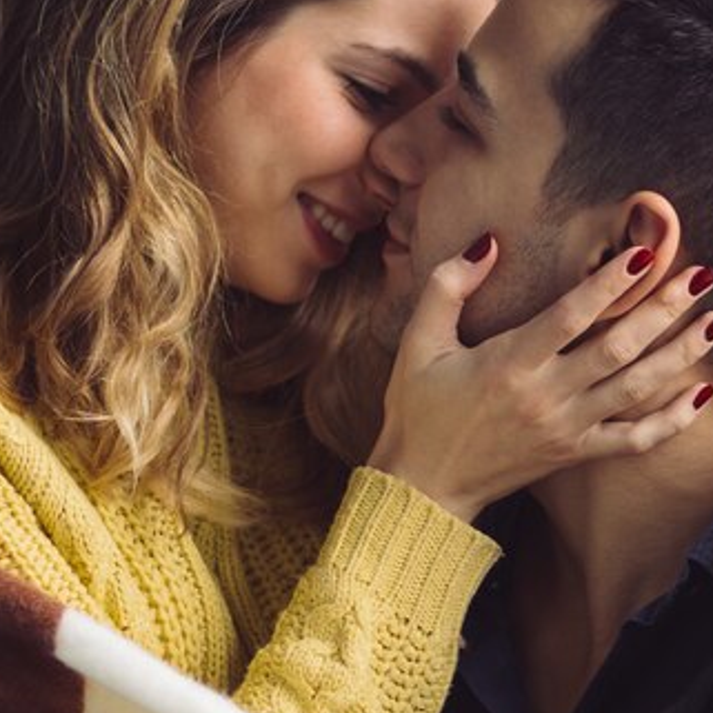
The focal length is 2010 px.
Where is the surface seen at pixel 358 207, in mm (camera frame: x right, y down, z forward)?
(2, -112, 1514)

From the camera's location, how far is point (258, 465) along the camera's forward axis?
1509 mm

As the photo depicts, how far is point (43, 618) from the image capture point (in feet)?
3.69

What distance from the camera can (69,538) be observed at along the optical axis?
1290mm

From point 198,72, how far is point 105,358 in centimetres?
24

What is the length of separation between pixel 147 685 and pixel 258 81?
1.70 feet

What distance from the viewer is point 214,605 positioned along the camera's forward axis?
1.38m

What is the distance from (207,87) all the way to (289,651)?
46 centimetres

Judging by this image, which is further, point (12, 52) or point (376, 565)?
point (12, 52)

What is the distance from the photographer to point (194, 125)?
58.7 inches

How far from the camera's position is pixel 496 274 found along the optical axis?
4.31 ft

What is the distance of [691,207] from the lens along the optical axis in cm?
123

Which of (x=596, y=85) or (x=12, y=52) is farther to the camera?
(x=12, y=52)

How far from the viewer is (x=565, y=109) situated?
4.13 feet

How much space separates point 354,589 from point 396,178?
34cm

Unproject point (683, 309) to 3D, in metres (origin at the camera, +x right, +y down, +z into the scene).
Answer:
(0.20, -0.03, 1.22)

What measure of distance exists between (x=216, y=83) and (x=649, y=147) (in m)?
0.38

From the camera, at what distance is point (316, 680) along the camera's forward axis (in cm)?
121

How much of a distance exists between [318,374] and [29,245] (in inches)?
10.2

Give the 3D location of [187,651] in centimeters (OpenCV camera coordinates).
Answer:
(-11, 20, 135)
